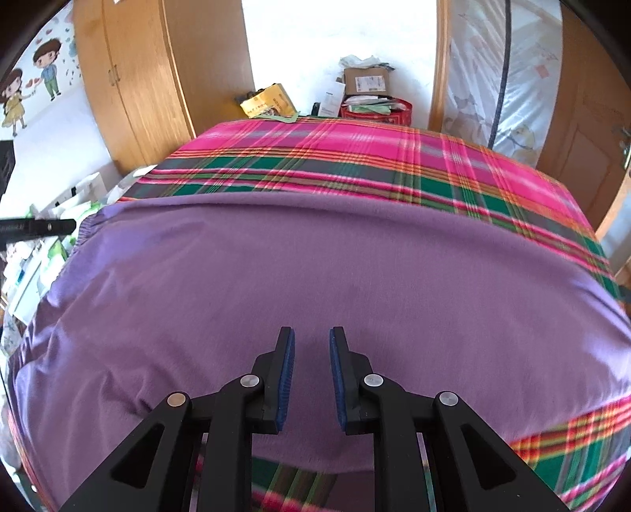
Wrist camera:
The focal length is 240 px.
> Work out whether the surface at x=492, y=131 or the surface at x=400, y=393 is the more distant one.
A. the surface at x=492, y=131
B. the surface at x=400, y=393
A
> Estimate how far from the lens the surface at x=397, y=324 is.
A. 4 centimeters
B. 27 centimeters
C. 7 centimeters
D. 14 centimeters
D
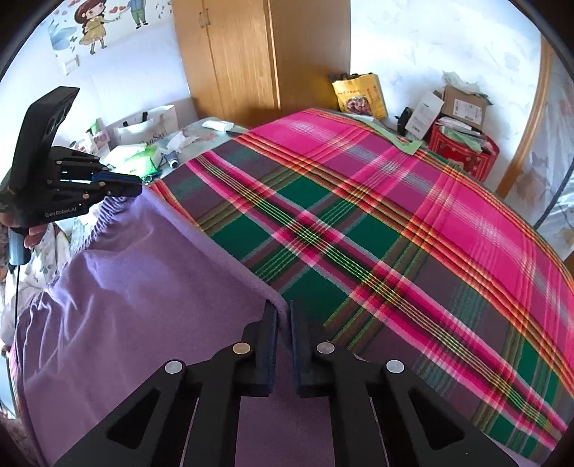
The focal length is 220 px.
> Work out whether the surface at x=279, y=131 or the surface at x=186, y=89 is the more distant one.
A. the surface at x=186, y=89
B. the surface at x=279, y=131
A
> Estimate how far from the lens the surface at x=180, y=200 is.
A. 21 centimeters
B. 10 centimeters
C. 44 centimeters
A
